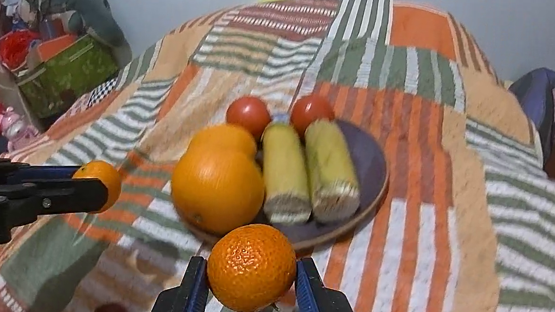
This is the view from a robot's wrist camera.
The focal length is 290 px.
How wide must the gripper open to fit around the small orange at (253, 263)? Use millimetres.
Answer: 35
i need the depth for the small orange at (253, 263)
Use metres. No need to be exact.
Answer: 0.10
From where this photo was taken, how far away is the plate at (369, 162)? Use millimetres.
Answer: 232
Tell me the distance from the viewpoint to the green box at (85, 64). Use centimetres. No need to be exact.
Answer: 126
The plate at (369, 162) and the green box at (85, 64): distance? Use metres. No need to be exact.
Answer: 1.56
